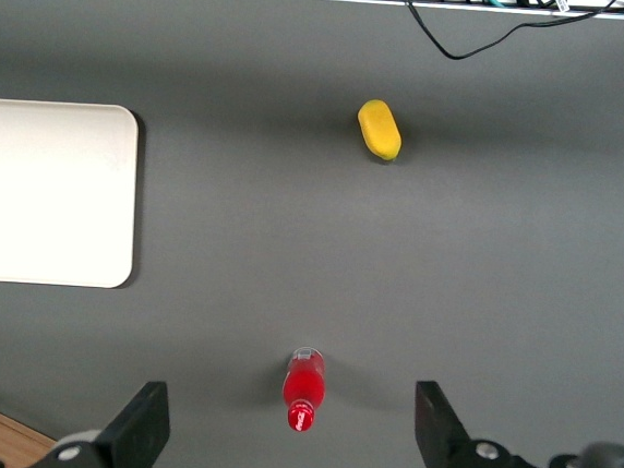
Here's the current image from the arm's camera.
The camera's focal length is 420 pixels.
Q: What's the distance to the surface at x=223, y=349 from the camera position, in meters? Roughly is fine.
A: ~0.62 m
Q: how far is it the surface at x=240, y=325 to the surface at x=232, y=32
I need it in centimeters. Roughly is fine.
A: ~43 cm
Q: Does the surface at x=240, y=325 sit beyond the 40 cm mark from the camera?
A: yes
